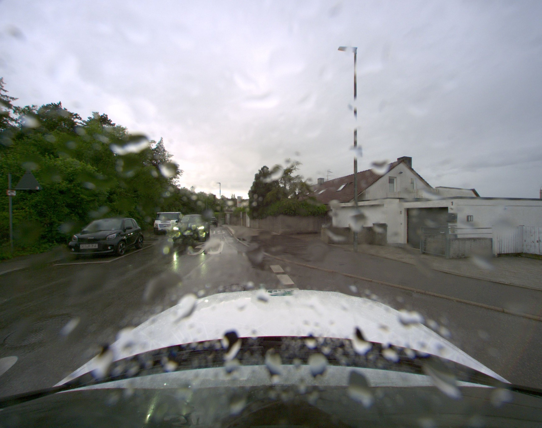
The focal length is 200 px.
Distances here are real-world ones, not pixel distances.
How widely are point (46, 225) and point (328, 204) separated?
1901 cm

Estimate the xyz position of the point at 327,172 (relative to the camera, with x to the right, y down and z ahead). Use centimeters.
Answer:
(837, -633, 3228)

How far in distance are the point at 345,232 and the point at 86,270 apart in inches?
440

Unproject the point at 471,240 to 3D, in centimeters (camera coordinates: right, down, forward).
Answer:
(701, 96, 724)

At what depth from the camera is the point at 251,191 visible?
1804cm

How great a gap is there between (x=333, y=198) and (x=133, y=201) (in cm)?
1864

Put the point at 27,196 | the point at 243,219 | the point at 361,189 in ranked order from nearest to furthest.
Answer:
the point at 27,196 < the point at 361,189 < the point at 243,219

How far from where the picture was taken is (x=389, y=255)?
709 centimetres

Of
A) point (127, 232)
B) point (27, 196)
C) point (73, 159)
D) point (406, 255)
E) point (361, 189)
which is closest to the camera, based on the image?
point (406, 255)

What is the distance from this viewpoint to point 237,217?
27768 mm

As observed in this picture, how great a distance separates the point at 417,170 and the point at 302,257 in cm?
1369

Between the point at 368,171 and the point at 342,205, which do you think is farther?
the point at 368,171

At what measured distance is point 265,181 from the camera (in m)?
18.2

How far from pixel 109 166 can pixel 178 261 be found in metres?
15.1

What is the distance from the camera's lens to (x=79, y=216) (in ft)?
35.9

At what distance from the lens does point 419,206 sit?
1026 centimetres

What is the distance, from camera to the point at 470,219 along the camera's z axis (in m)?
8.53

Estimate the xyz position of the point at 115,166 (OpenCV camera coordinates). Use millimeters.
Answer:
(-15662, -4461, 19914)

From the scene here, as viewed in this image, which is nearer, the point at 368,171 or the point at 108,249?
the point at 108,249

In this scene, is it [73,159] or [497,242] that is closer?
[497,242]

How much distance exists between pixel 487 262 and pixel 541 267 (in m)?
1.04

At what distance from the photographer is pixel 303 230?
51.9ft

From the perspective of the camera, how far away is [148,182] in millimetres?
22457
